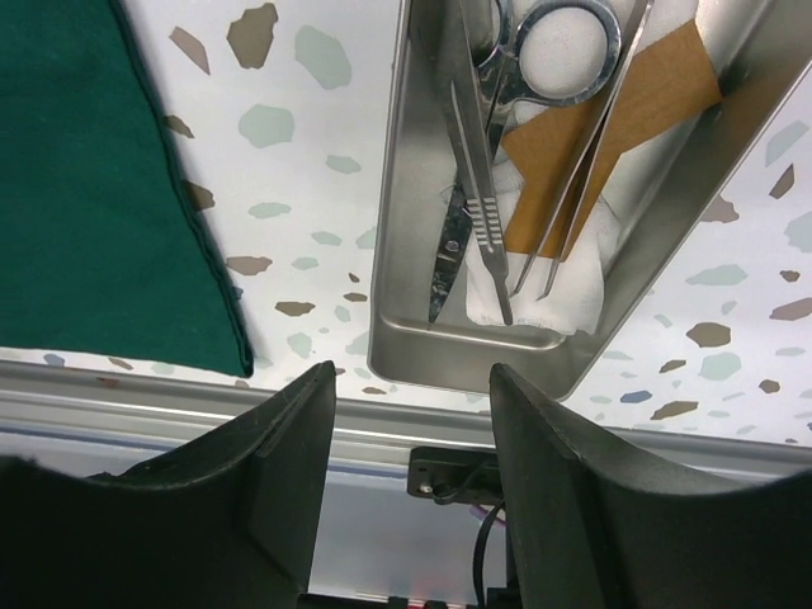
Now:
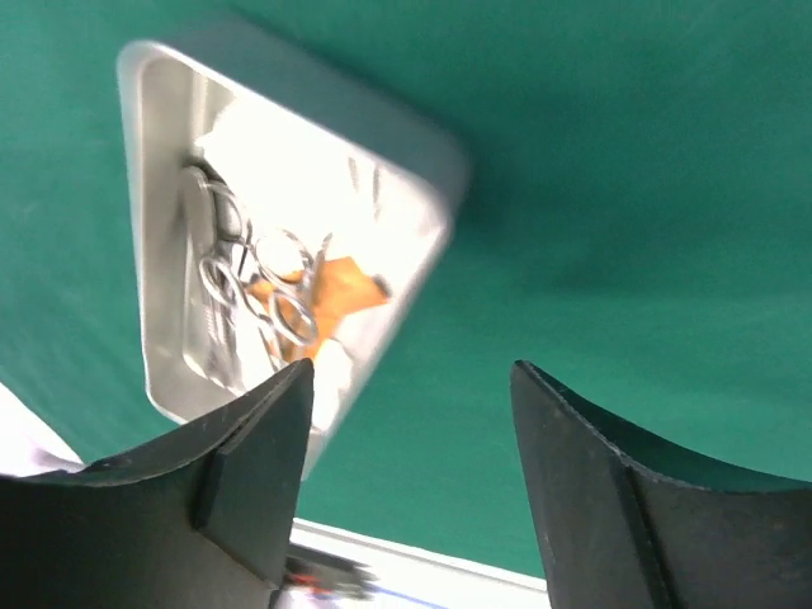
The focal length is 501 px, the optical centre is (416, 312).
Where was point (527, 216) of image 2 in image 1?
out of view
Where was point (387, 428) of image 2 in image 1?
out of view
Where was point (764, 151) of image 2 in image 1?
out of view
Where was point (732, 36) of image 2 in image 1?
out of view
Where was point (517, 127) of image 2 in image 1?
out of view
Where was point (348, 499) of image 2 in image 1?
out of view
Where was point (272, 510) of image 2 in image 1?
on the gripper
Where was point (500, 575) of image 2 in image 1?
out of view
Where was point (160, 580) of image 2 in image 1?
on the gripper
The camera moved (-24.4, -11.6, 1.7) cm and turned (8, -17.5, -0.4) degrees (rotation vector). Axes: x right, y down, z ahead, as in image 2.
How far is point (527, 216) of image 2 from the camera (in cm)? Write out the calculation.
Match in image 1: out of view, so can't triangulate
Depth by eye ≈ 14.2 cm
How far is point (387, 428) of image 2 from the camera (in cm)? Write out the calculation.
Match in image 1: out of view, so can't triangulate
Depth by eye ≈ 24.7 cm
